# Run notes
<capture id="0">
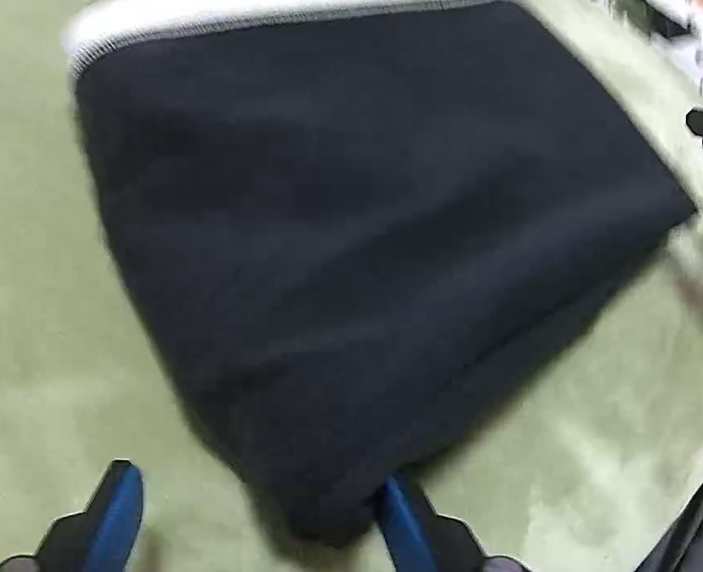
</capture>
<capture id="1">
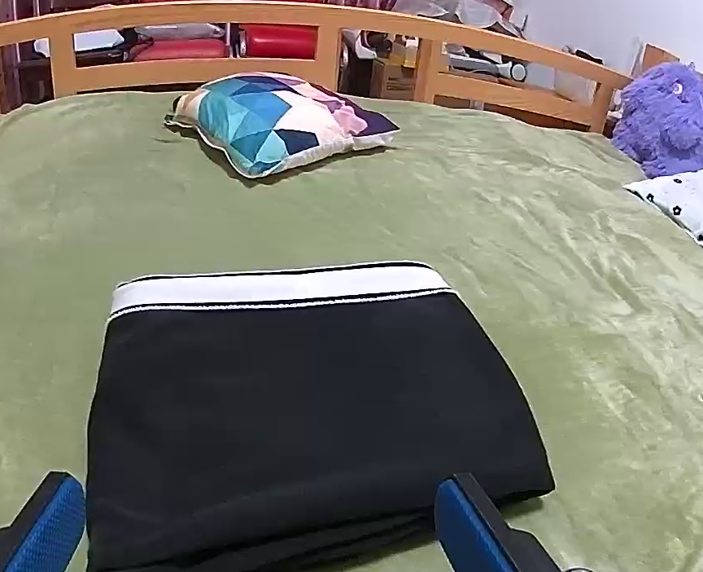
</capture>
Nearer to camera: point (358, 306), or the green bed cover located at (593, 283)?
point (358, 306)
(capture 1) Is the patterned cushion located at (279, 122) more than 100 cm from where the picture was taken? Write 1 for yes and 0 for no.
0
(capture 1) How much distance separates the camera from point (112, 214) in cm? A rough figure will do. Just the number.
65
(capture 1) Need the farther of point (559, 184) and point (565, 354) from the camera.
point (559, 184)
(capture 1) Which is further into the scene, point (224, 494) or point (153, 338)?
point (153, 338)
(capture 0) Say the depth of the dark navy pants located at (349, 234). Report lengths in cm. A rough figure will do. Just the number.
19
